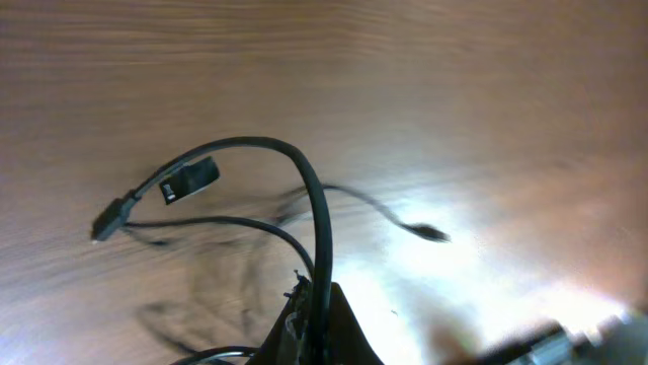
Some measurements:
Guess how far point column 212, row 134 is from the lens.
The camera is 0.283 m from point column 212, row 134.
Depth to point column 305, row 269, please.
Estimated at 0.358 m.
Can you tell me which is farther away, point column 131, row 75 or point column 262, row 110?
Probably point column 262, row 110.
I'm trying to figure out if point column 394, row 78 or point column 596, row 15 is closer to the camera. Which?
Closer: point column 394, row 78
Along the viewing direction, how far away is point column 257, row 16?
About 0.273 m.
